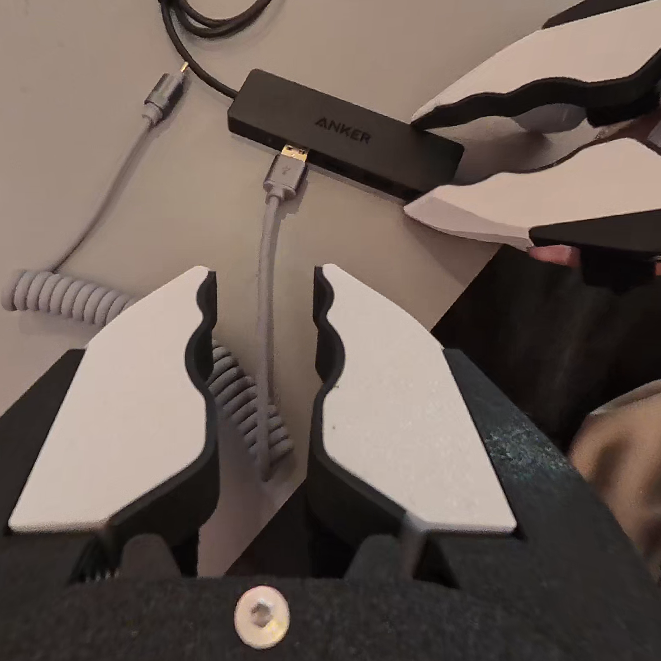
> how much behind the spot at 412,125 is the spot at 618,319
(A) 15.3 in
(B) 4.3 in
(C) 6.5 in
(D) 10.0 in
C
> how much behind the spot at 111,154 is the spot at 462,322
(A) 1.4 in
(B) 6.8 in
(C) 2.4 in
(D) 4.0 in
B
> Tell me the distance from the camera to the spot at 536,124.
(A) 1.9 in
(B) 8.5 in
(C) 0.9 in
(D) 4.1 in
B
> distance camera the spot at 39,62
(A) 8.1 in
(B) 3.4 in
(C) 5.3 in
A
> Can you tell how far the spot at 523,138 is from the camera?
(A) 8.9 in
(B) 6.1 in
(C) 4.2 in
A
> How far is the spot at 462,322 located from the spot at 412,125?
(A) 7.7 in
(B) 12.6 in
A
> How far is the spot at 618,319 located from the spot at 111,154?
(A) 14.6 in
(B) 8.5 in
A
